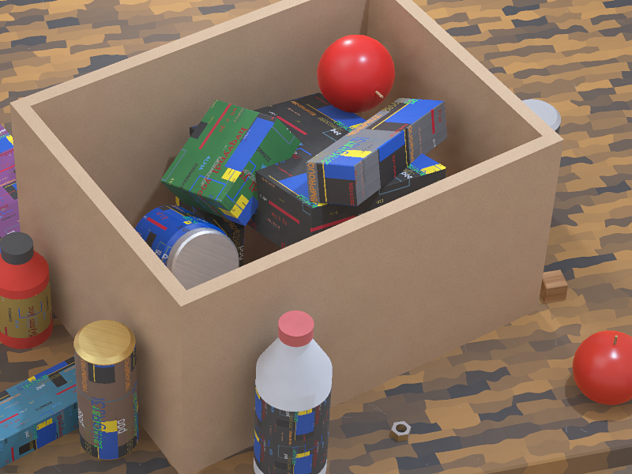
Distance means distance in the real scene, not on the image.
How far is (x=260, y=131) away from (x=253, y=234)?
0.20 m

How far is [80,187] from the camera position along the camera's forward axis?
1857mm

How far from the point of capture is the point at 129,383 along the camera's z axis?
1864 mm

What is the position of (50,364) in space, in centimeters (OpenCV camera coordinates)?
(-24.8, 11.9, 200.4)

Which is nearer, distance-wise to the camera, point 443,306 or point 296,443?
point 296,443

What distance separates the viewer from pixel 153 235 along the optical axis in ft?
6.45

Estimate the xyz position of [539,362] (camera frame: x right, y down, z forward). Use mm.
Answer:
(211, 118, 2029)

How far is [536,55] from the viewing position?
235.9 cm

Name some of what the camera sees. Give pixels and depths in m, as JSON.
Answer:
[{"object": "nut", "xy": [401, 427], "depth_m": 1.959}, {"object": "box", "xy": [376, 152], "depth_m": 1.901}]

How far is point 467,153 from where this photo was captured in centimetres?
205.5

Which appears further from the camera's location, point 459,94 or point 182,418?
point 459,94

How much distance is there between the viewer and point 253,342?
1.85 metres

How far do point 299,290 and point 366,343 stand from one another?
0.13 meters

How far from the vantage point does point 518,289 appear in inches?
80.19

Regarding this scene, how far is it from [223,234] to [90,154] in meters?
0.16

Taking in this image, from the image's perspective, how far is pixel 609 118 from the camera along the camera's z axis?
2.29 m

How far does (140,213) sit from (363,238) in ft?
1.11
